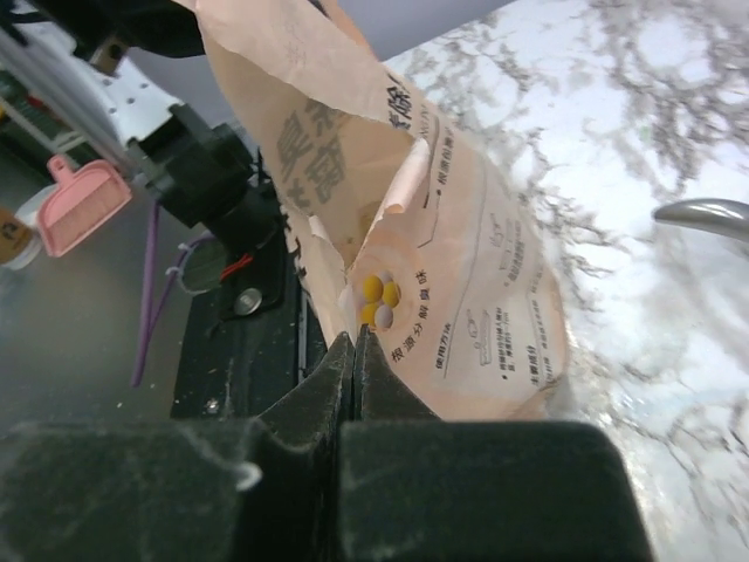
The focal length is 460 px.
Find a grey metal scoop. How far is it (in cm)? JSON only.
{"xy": [723, 217], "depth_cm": 25.7}
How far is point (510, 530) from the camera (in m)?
0.03
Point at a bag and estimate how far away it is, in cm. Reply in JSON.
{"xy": [412, 239], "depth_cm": 16.0}
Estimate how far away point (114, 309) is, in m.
0.53
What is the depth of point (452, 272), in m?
0.17
